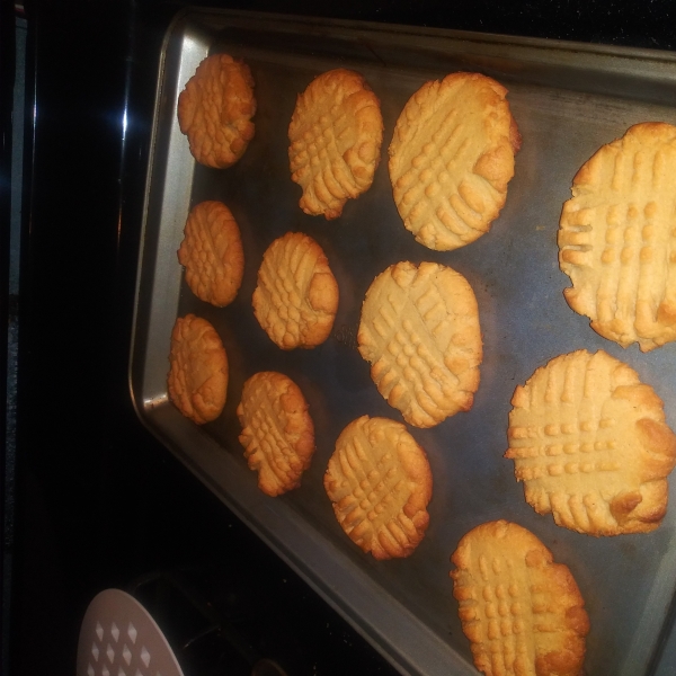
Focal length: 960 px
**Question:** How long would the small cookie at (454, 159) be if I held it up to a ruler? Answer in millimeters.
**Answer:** 73

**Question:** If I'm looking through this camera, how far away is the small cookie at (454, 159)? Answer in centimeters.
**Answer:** 39.2

